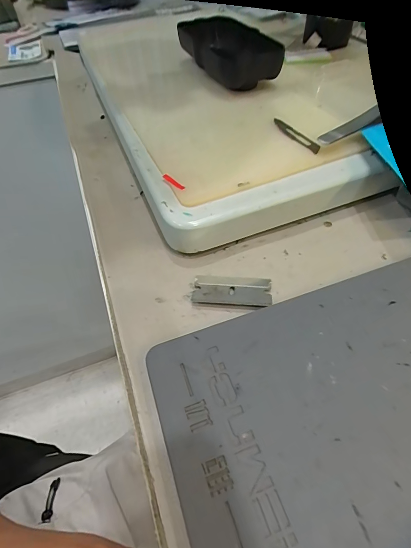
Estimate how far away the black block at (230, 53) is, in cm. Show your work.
Opposite edges: (179, 22), (276, 78)
True size ≈ 9.0 cm
Size in the image = √((276 - 179)² + (78 - 22)²) = 112 px
Focal length ≈ 320 px
Depth = focal length · true size / size in the image = 320 · 9.0 / 112 = 25.7 cm
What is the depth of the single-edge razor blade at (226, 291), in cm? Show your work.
Opposite edges: (192, 291), (271, 295)
True size ≈ 4.0 cm
Size in the image = √((271 - 192)² + (295 - 291)²) = 79 px
Depth = focal length · true size / size in the image = 320 · 4.0 / 79 = 16.2 cm
